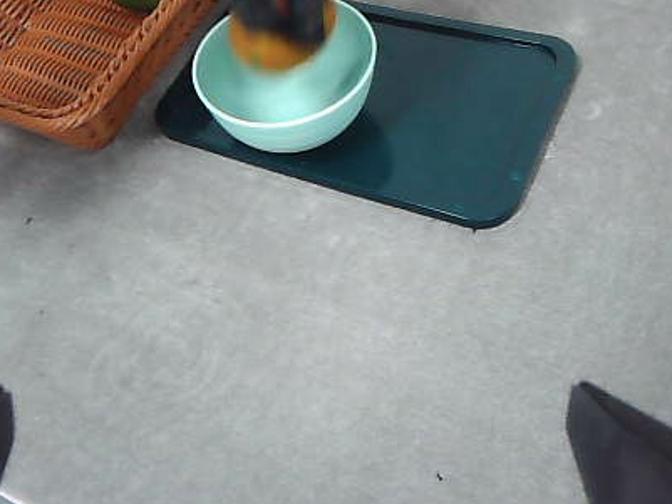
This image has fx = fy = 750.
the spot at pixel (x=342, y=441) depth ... 40.5 cm
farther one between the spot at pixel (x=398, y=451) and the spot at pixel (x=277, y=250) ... The spot at pixel (x=277, y=250)
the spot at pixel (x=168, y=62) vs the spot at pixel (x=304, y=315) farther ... The spot at pixel (x=168, y=62)
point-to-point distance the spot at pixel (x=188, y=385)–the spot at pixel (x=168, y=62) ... 26.5 cm
